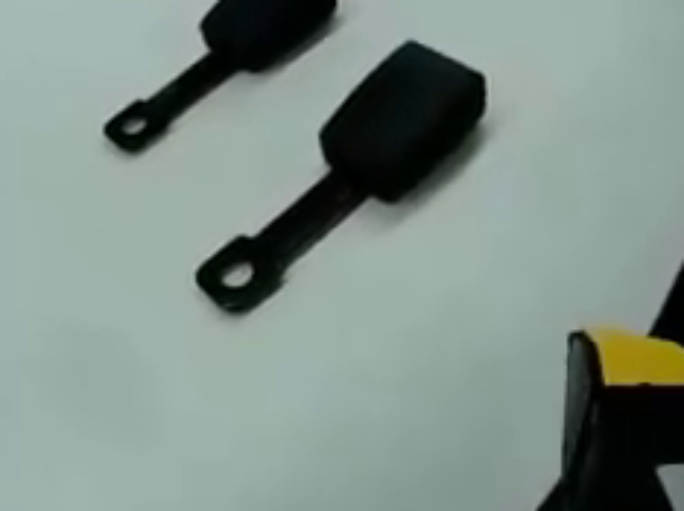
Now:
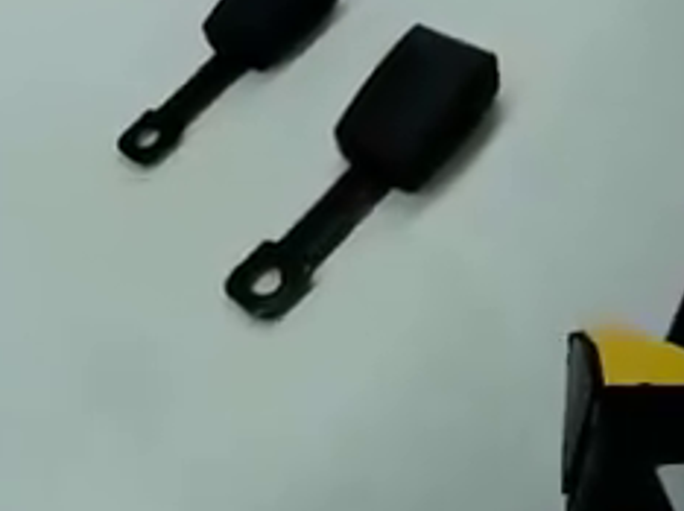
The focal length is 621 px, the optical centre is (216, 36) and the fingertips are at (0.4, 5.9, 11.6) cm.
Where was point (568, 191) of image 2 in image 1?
[547, 212]
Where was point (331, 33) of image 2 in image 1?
[326, 42]
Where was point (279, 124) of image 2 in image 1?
[266, 124]
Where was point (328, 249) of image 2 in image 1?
[303, 249]
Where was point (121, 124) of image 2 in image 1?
[109, 111]
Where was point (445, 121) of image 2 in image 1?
[430, 135]
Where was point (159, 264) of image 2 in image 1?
[136, 251]
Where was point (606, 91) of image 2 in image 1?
[592, 122]
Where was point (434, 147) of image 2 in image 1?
[417, 159]
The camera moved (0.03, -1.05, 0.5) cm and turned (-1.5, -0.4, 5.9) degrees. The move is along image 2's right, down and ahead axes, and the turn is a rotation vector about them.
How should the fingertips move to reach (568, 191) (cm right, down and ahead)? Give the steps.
In image 1: (547, 212)
Lens distortion: large, but it has little effect on this depth
Without the rotation = (547, 212) rotated by (1.5, 0.4, -5.9) degrees = (566, 160)
Parallax in y = 160 - 191 = -31 px
Pixels from centre = 160 - 36 = 124 px
Depth = (focal length * move down - pixels from centre * move ahead) / parallax = (621 * (-1.05) - 124 * 0.5) / (-31) = (-652.05 - 62) / (-31) = -714.05 / (-31) = 23.0 cm
Right of the camera ~ 15.1 cm
Down from the camera ~ 6.7 cm
Offset = (right, down, depth) - fingertips = (15.1, 6.7, 23.0) - (0.4, 5.9, 11.6) = (14.7, 0.8, 11.4) cm
Is that point where the fingertips would close? no
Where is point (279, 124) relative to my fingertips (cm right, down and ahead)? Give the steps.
In image 1: (266, 124)
Lens distortion: small
Without the rotation = (266, 124) rotated by (1.5, 0.4, -5.9) degrees = (278, 102)
Parallax in y = 102 - 124 = -22 px
Pixels from centre = 102 - 36 = 66 px
Depth = (focal length * move down - pixels from centre * move ahead) / parallax = (621 * (-1.05) - 66 * 0.5) / (-22) = (-652.05 - 33) / (-22) = -685.05 / (-22) = 31.1 cm
Right of the camera = (x - centre x) * depth / focal length = (279 - 216) * 31.1 / 621 = 3.2 cm
Down from the camera = (y - centre y) * depth / focal length = (124 - 36) * 31.1 / 621 = 4.4 cm
Offset = (right, down, depth) - fingertips = (3.2, 4.4, 31.1) - (0.4, 5.9, 11.6) = (2.8, -1.5, 19.5) cm
Is that point where the fingertips would close? no
